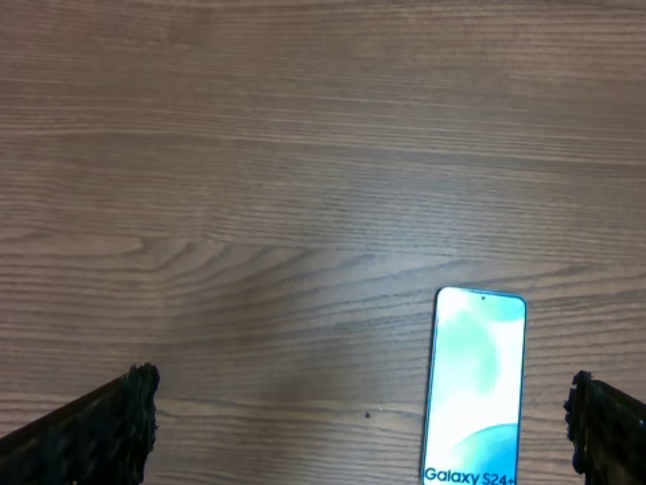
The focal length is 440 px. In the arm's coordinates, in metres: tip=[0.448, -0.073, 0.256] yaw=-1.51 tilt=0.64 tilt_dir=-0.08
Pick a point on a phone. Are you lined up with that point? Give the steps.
Phone: at (471, 433)
Going straight down, the gripper lands at: (331, 342)
Gap right in the image ≈ 0.111 m
Gap up in the image ≈ -0.068 m
Image right, in the arm's axes = (cos(yaw), sin(yaw)) = (cos(-1.51), sin(-1.51)) = (0.061, -0.998)
Image up, in the arm's axes = (-sin(yaw), cos(yaw)) = (0.998, 0.061)
Move = gap right × image right + gap up × image up = 0.111 × (0.061, -0.998) + (-0.068) × (0.998, 0.061) = (-0.061, -0.115) m
New position = tip + move = (0.448, -0.073) + (-0.061, -0.115) = (0.387, -0.188) m
Distance to move = √((-0.061)² + (-0.115)²) = 0.130 m
Lined up (within 0.02 m)? 0.130 ≥ 0.02, so no
